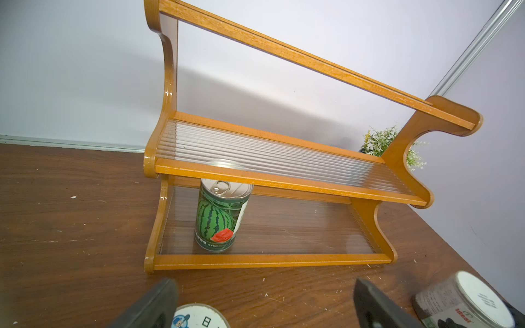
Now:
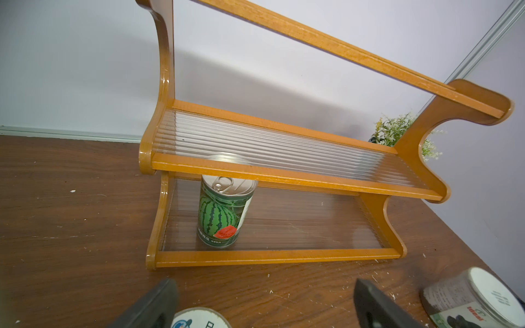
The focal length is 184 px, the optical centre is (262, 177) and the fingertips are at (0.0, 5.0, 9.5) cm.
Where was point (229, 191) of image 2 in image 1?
[226, 194]
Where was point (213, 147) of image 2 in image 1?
[211, 154]
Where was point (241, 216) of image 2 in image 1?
[237, 219]
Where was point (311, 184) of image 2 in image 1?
[303, 189]
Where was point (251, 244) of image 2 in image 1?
[246, 249]
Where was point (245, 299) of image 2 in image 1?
[241, 302]
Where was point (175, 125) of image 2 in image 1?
[175, 134]
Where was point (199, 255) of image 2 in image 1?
[196, 258]
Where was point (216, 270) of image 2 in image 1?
[212, 273]
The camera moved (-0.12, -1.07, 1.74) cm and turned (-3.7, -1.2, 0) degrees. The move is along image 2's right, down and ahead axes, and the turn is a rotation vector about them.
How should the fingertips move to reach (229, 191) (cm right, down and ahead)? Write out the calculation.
Same point in image 1: (226, 194)
Lens distortion: small
With the camera's turn undone = (226, 194) rotated by (3.7, 1.2, 0) degrees = (230, 182)
Parallax in y = 182 - 191 = -9 px, too small to triangulate
Depth ≈ 22.7 cm
Right of the camera = (x - centre x) · depth / focal length = (229 - 262) · 22.7 / 184 = -4.1 cm
Down from the camera = (y - centre y) · depth / focal length = (191 - 177) · 22.7 / 184 = 1.7 cm
From the fingertips = (right, down, depth) - fingertips = (-4.1, 1.7, 22.7) - (0.0, 5.0, 9.5) = (-4.1, -3.3, 13.2) cm
Is that point where the fingertips would close? no
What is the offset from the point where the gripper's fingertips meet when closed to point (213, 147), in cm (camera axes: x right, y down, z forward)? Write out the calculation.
Same point in image 1: (211, 154)
Lens distortion: small
With the camera's turn undone = (211, 154) rotated by (3.7, 1.2, 0) degrees = (215, 142)
Parallax in y = 142 - 147 = -5 px, too small to triangulate
Depth ≈ 23.7 cm
Right of the camera ≈ -6.4 cm
Down from the camera ≈ -3.6 cm
From the fingertips = (right, down, depth) - fingertips = (-6.4, -3.6, 23.7) - (0.0, 5.0, 9.5) = (-6.4, -8.6, 14.2) cm
Is that point where the fingertips would close? no
